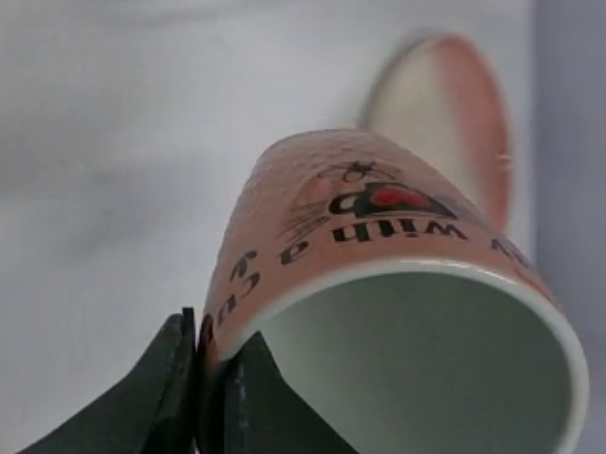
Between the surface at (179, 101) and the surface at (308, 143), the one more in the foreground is the surface at (308, 143).
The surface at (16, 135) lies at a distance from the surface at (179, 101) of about 85 mm.
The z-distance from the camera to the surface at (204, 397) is 99 mm.
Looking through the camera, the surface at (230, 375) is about 111 mm away.
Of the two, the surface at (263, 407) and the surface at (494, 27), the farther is the surface at (494, 27).
